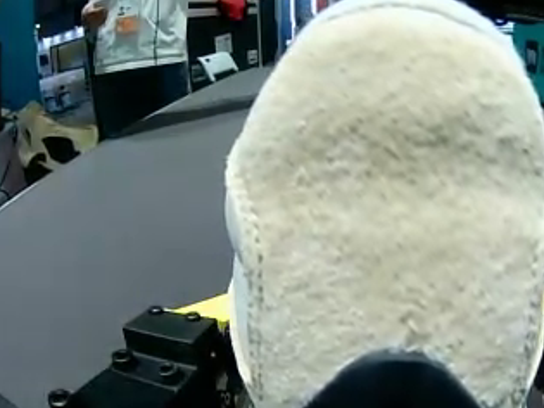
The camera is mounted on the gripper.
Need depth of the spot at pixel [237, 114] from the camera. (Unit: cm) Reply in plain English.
50.4 cm, roughly.
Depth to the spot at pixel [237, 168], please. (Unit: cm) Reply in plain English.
I'd say 7.1 cm.
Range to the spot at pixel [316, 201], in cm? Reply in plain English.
6.3 cm, roughly.
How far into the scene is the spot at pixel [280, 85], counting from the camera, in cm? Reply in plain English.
Somewhere near 6.5 cm.
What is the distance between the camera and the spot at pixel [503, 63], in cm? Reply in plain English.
The depth is 5.3 cm.
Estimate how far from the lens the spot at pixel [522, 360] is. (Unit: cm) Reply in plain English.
The spot at pixel [522, 360] sits about 5.4 cm away.
